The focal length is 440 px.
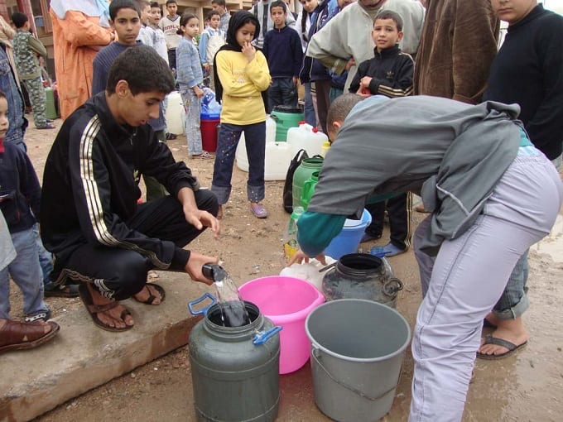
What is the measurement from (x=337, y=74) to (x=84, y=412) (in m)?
3.62

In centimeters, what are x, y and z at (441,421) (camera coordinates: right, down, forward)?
(56, 73, 154)

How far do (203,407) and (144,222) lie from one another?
1051mm

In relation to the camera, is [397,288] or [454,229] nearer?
[454,229]

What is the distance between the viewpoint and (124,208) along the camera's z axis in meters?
2.28

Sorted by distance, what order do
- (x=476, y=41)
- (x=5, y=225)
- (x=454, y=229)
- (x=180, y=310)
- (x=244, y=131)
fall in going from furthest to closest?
(x=244, y=131) → (x=476, y=41) → (x=180, y=310) → (x=5, y=225) → (x=454, y=229)

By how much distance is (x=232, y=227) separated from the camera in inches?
159

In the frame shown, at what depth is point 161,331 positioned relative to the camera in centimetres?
228

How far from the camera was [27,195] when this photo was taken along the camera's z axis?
92.0 inches

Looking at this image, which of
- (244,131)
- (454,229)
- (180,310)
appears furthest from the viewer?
(244,131)

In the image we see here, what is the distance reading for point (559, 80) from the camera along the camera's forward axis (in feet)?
7.43

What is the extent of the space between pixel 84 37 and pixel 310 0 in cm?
372

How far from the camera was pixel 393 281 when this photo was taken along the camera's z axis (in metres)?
2.25

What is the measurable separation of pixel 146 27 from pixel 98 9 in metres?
2.57

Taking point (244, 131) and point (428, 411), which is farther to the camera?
point (244, 131)

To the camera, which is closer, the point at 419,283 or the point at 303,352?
the point at 303,352

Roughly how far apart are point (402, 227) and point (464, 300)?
193 cm

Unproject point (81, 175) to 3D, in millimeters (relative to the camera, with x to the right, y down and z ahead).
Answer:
(-865, -152, 1925)

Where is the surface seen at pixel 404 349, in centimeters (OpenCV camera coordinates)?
(49, 55, 178)

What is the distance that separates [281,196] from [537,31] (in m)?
2.99

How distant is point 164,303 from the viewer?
2.46 m

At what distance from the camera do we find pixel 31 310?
242 centimetres

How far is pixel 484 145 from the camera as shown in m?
1.48
